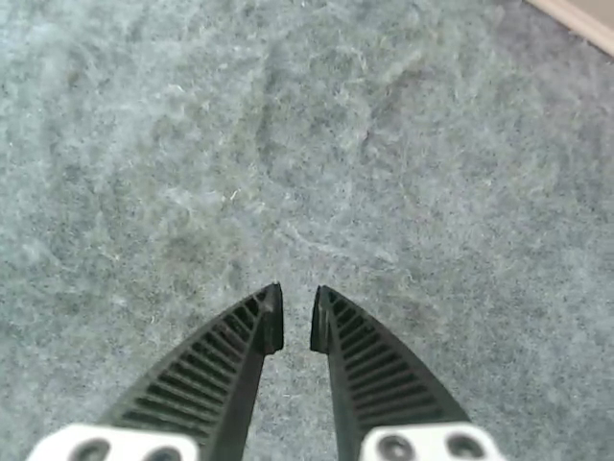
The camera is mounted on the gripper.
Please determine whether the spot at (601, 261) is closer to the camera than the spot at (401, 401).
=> no
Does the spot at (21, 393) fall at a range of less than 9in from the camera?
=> yes
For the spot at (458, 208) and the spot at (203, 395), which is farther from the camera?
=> the spot at (458, 208)
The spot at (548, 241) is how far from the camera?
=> 7.2in
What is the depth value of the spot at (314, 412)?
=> 6.9in
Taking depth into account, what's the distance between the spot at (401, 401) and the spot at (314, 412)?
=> 3.9in
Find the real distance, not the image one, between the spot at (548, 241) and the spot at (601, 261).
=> 0.9in
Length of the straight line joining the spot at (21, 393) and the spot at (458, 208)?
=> 7.6in
